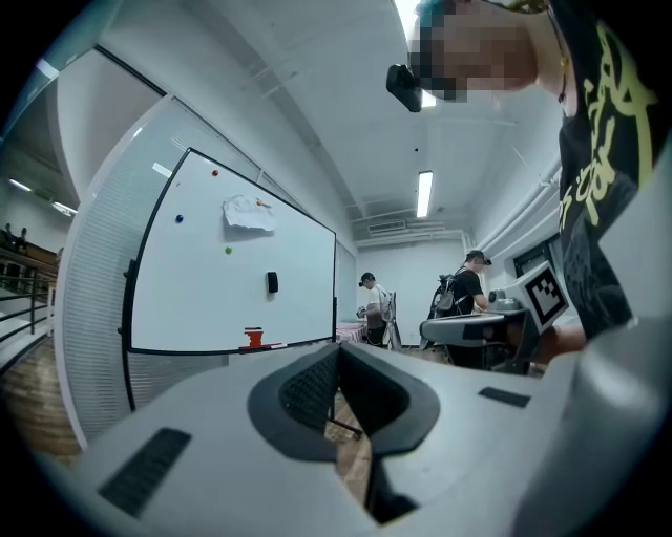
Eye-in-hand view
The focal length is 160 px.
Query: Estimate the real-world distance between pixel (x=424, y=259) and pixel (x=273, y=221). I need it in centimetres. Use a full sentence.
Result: Pixel (x=424, y=259) and pixel (x=273, y=221) are 400cm apart.
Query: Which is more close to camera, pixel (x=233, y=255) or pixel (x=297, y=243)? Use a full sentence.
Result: Looking at pixel (x=233, y=255) and pixel (x=297, y=243), what sits nearer the lens is pixel (x=233, y=255).
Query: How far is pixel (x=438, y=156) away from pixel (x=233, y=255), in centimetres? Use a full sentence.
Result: A string stretched from pixel (x=438, y=156) to pixel (x=233, y=255) would measure 335cm.
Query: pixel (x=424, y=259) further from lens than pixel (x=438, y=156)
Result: yes
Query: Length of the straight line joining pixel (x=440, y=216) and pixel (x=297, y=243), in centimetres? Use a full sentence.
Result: distance from pixel (x=440, y=216) to pixel (x=297, y=243) is roughly 420cm
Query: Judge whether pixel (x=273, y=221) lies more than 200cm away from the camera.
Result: no
